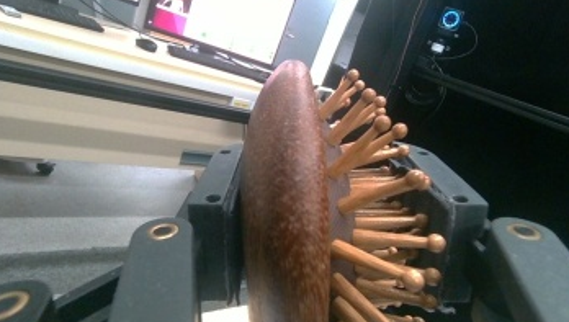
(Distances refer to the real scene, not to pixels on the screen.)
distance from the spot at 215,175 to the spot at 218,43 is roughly 5.3 ft
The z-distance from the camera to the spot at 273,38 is 5.6 ft.
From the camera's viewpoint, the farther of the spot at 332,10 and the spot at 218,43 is the spot at 332,10.
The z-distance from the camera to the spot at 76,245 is 4.3 ft.
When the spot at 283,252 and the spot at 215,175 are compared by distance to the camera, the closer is the spot at 283,252.
